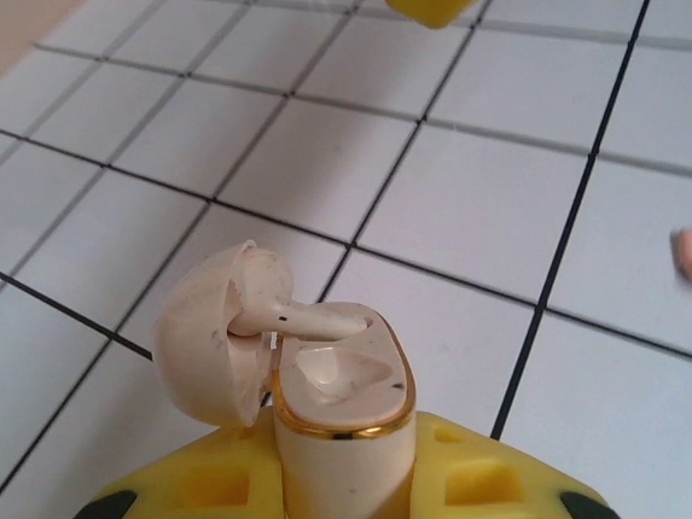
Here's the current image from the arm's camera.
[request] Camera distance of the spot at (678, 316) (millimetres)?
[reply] 210 mm
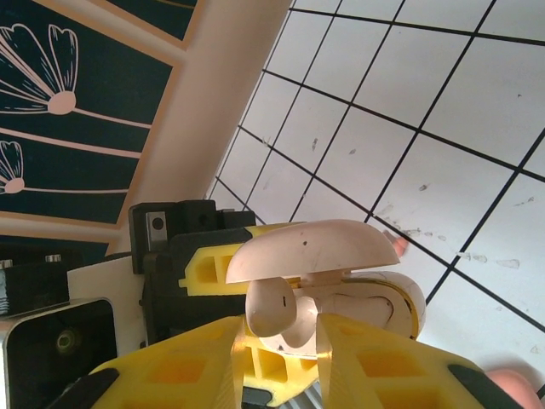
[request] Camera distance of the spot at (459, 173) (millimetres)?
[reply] 313 mm
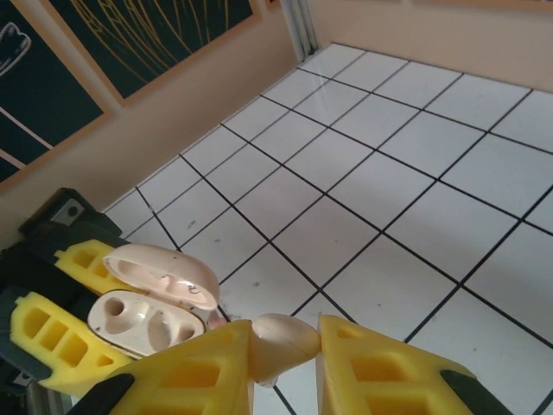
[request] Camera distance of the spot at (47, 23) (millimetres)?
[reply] 510 mm
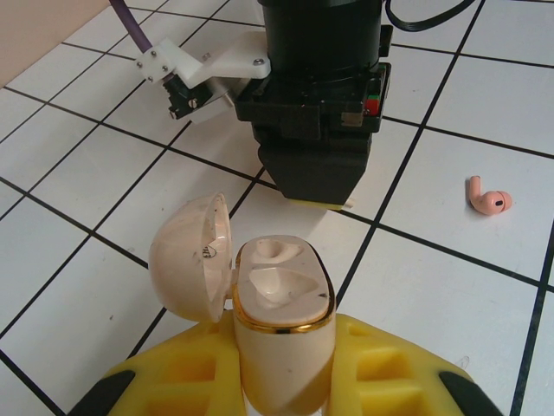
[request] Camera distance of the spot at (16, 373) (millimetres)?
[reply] 226 mm
